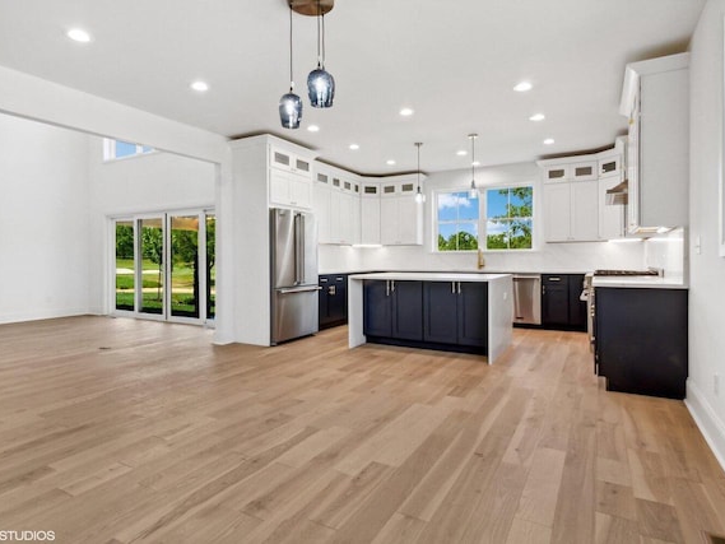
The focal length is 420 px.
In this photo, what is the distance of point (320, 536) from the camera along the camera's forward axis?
1709mm

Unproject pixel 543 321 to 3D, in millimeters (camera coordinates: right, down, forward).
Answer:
(2919, 801, 6755)

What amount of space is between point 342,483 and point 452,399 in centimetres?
153

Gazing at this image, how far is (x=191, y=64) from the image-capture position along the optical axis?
3640 mm

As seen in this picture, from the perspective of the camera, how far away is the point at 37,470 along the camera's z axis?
2.26 m

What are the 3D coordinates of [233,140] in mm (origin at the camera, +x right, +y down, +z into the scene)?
(-1799, -1835, 5836)

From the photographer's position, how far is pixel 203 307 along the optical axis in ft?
25.1

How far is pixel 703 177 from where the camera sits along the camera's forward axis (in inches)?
111

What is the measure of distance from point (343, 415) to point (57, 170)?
8.66 m

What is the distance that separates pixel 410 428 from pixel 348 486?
32.3 inches

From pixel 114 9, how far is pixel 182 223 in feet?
18.3

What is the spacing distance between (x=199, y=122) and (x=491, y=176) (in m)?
5.06

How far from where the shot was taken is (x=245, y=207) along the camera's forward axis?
582 cm

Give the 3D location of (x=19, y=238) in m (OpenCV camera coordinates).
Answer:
(-6.43, -0.62, 7.82)

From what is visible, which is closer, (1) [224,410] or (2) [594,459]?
(2) [594,459]

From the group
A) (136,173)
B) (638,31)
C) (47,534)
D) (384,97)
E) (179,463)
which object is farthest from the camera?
(136,173)

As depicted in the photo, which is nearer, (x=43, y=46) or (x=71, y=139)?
(x=43, y=46)

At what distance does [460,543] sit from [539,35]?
3.41m

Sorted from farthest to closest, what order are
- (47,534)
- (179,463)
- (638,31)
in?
(638,31), (179,463), (47,534)

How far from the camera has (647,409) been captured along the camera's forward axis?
3.15m

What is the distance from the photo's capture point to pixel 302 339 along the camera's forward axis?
239 inches

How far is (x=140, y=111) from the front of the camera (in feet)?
15.5
